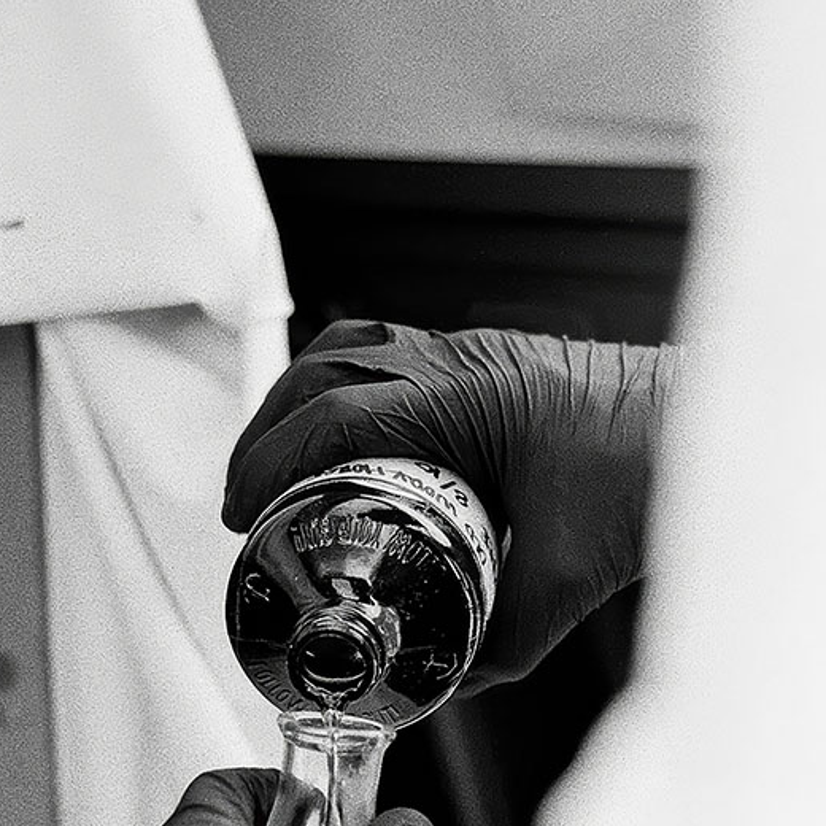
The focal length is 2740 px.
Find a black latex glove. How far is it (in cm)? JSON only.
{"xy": [497, 442], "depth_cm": 91.2}
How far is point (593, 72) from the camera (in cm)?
112.8
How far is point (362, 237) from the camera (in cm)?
124.8
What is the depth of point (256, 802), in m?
0.876
